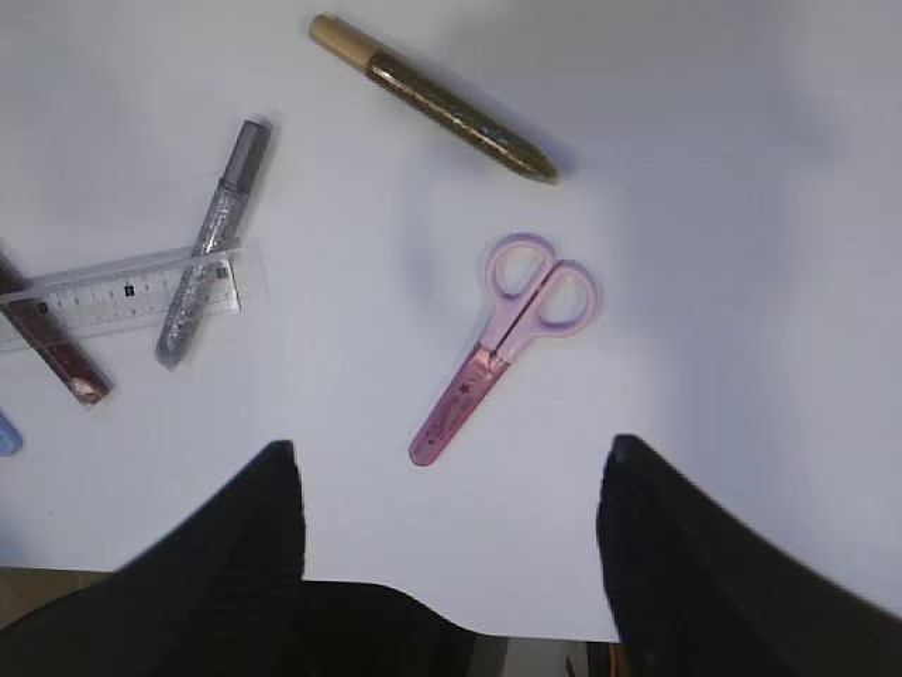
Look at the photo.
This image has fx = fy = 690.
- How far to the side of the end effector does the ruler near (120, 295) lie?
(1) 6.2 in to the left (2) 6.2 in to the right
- 1
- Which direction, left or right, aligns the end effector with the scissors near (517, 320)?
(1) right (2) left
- 1
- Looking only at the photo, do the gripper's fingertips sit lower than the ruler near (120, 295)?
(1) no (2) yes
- 2
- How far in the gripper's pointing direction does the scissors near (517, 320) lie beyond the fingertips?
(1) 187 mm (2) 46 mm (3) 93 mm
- 1
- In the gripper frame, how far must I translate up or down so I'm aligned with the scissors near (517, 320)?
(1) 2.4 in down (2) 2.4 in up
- 1
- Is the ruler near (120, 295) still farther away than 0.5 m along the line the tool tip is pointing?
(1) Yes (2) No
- 2
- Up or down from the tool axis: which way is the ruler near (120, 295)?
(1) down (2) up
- 1
